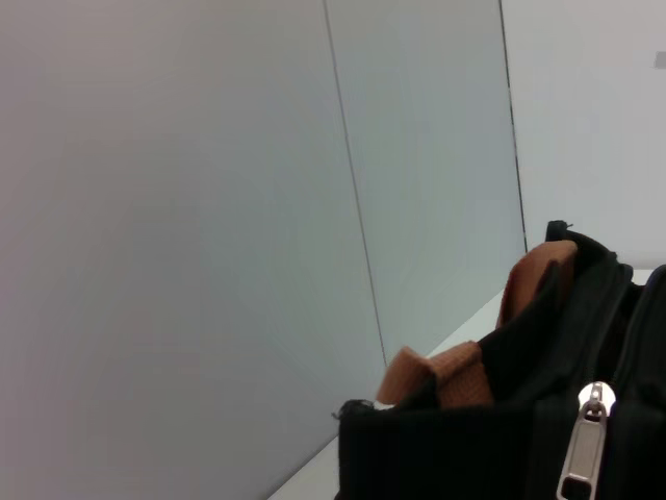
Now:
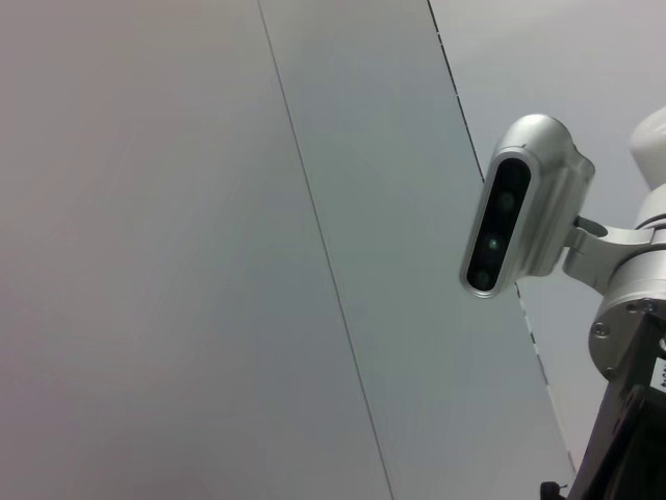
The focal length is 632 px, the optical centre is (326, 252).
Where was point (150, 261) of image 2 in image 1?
out of view
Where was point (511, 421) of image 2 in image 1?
[480, 186]
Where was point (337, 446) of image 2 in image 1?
[320, 193]
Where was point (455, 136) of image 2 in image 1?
out of view
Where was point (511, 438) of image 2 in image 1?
[477, 201]
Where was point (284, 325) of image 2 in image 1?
[272, 58]
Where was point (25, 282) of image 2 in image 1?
out of view
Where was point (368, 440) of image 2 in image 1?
[349, 190]
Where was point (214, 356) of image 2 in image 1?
[198, 83]
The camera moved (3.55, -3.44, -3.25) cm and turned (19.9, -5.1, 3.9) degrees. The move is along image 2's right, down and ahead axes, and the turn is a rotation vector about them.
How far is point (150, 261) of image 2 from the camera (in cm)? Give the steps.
Match in image 1: out of view, so can't triangulate
Depth ~ 46.5 cm
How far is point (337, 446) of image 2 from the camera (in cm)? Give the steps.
Match in image 1: (320, 193)
Lens distortion: small
Corrected for the turn = (320, 193) rotated by (-19.9, 5.1, -3.9) degrees = (381, 415)
Disparity in x = 381 - 337 = 44 px
Pixels from centre = 381 - 326 = 55 px
Depth = (focal length * move right - pixels from centre * move ahead) / disparity = (632 * 3.55 - 55 * (-3.25)) / 44 = (2243.6 - (-178.75)) / 44 = 2422.35 / 44 = 55.1 cm
